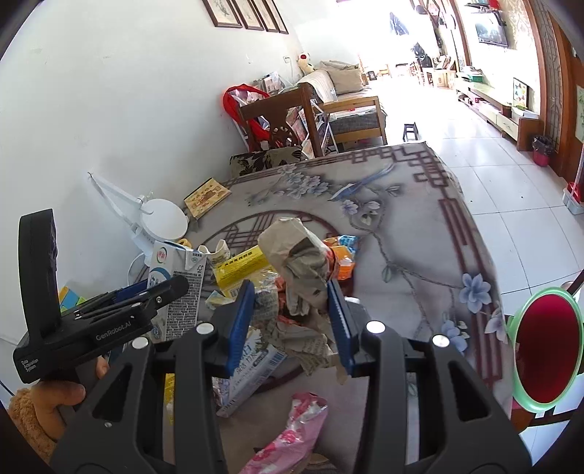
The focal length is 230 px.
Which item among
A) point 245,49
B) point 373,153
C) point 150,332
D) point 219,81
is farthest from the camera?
point 245,49

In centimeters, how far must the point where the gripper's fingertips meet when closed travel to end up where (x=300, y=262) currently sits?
2.3

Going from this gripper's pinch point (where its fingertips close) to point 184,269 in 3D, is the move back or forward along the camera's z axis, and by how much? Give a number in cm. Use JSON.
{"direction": "forward", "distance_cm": 5.2}

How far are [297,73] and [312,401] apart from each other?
9.898ft

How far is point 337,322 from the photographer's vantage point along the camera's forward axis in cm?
9.1

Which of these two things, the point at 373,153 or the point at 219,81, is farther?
the point at 219,81

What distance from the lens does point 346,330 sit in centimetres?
7.9

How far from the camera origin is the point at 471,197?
1.211 meters

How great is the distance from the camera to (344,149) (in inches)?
85.25

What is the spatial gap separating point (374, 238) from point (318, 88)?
202.4cm

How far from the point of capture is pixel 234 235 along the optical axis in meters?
0.553

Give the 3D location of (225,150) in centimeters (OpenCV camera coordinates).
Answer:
(-34.5, -41.5, 110.7)

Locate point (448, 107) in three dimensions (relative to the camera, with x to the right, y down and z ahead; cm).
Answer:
(233.8, -179.3, 235.1)

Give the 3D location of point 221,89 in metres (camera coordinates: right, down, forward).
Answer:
(-0.401, -0.805, 1.080)

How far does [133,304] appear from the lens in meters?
0.117

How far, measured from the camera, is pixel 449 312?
9.34 inches

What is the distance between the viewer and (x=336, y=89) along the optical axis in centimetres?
282.3

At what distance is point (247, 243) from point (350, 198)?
255 mm

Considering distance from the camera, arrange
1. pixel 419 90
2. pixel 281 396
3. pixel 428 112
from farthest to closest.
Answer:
pixel 419 90
pixel 428 112
pixel 281 396

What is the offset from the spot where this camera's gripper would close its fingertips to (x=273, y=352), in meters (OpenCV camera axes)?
(-0.024, 0.126, 0.135)

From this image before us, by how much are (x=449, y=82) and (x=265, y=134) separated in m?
4.240

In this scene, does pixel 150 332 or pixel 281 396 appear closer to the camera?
pixel 150 332

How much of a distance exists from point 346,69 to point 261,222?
134.32 inches

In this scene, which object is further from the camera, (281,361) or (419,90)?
(419,90)

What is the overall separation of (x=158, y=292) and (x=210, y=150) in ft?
3.312

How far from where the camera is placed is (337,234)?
0.428 metres

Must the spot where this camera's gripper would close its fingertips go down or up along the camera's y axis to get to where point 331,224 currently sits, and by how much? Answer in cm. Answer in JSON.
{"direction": "up", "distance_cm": 4.6}
